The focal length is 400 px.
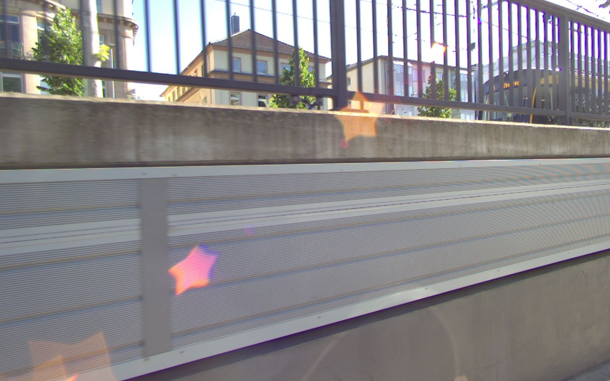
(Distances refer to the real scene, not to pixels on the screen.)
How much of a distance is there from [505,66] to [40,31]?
3032 millimetres

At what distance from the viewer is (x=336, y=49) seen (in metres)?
2.20

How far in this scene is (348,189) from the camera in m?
2.04

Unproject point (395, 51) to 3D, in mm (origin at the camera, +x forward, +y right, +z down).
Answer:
(2431, 552, -819)

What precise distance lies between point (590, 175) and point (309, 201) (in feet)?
9.22

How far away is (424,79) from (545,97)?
58.5 inches

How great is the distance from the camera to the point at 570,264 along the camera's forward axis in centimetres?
320

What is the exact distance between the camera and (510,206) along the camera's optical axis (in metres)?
2.75

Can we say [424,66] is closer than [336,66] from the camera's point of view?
No

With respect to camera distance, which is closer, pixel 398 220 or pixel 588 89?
pixel 398 220

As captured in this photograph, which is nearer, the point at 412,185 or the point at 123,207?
the point at 123,207

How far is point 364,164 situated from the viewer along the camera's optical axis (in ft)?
6.86

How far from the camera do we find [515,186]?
280 centimetres

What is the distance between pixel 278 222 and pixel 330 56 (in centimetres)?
96

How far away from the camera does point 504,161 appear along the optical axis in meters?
2.75

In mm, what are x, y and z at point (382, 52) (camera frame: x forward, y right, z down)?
(2454, 481, -824)

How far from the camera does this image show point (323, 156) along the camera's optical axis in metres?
2.01

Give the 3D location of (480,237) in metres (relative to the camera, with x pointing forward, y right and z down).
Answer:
(2.61, 1.14, 0.29)

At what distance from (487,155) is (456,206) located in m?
0.52

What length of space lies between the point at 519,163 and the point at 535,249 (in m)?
0.63

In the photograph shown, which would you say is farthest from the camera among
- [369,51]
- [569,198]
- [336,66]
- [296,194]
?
[569,198]

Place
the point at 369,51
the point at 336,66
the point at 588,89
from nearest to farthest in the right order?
the point at 336,66 → the point at 369,51 → the point at 588,89

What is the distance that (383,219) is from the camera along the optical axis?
2179mm
